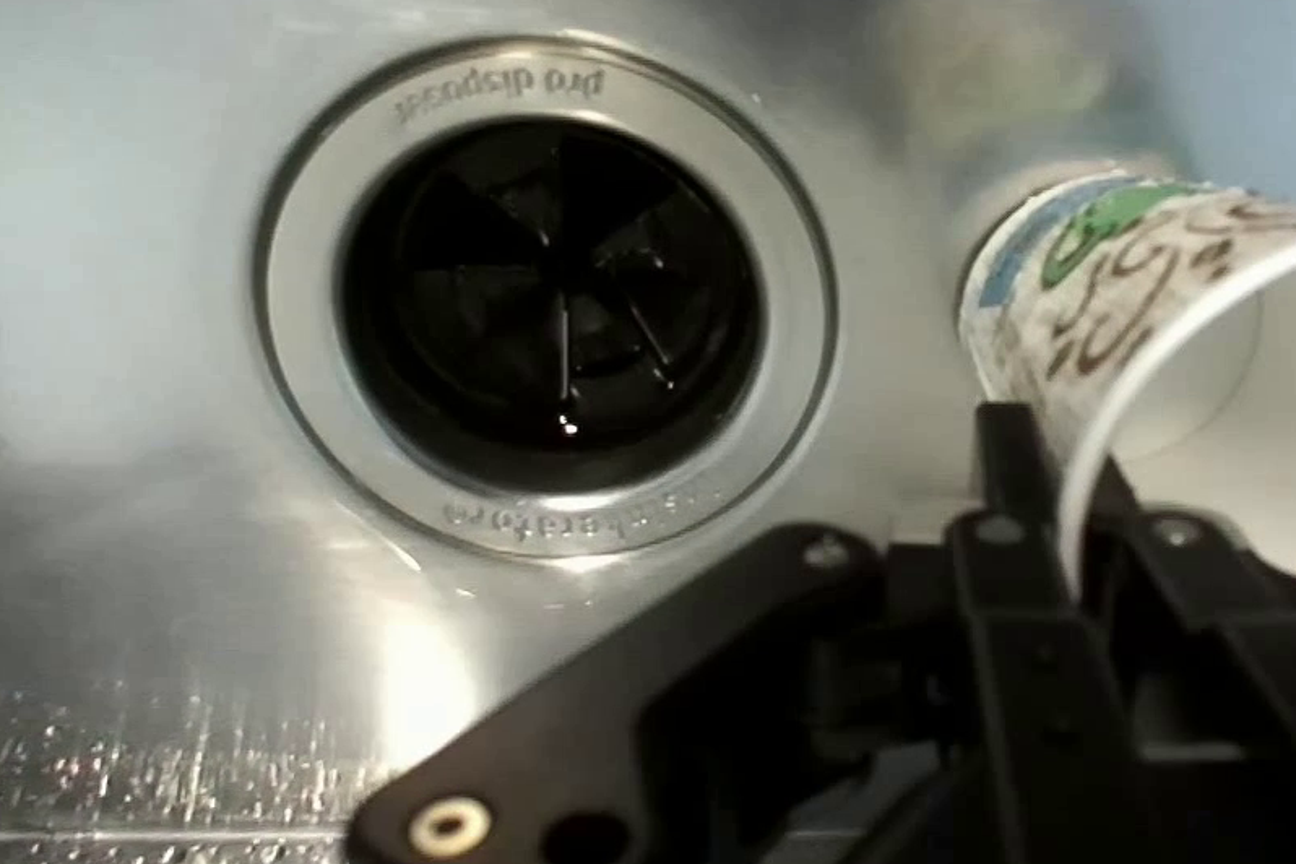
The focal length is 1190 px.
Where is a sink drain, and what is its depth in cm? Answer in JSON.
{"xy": [301, 325], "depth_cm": 24.2}
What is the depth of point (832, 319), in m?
0.254
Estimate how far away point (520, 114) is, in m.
0.229
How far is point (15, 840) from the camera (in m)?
0.288
